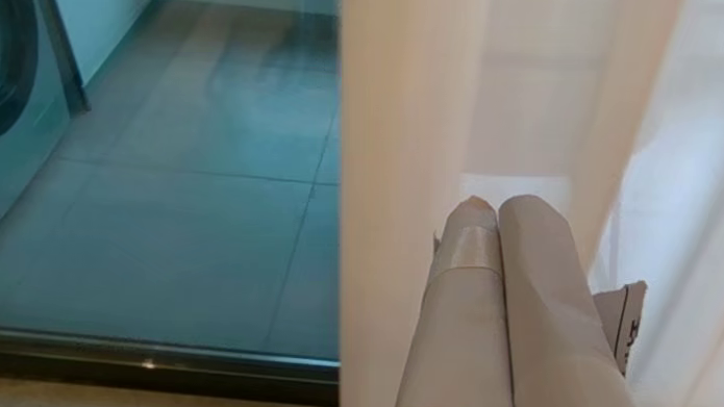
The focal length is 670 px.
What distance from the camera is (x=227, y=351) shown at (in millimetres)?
1317

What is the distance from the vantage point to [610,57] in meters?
0.559

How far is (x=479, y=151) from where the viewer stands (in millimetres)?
654

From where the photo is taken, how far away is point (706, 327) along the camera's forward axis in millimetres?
710

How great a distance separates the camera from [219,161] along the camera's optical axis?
1.074 meters

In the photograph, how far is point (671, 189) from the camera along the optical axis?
2.131 ft

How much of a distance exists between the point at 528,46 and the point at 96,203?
2.761 ft

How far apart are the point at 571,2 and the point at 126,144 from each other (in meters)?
0.785

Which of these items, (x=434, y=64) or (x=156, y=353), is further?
(x=156, y=353)

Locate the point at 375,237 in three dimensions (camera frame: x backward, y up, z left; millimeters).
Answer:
(-738, -39, -18)

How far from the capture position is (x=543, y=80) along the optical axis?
0.591m

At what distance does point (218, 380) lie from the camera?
4.396 feet

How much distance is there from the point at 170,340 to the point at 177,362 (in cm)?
5.1

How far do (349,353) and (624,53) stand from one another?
50.4cm

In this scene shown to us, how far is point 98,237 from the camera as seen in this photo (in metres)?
1.196

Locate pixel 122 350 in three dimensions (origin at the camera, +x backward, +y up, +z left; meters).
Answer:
(-1.376, -0.296, 0.471)

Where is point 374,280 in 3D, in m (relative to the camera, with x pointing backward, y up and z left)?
(-0.774, -0.091, -0.018)

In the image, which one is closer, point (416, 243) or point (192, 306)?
point (416, 243)

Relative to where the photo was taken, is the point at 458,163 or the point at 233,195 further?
the point at 233,195

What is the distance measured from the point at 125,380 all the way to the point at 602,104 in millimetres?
1143

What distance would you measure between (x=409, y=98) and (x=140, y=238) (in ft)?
2.353
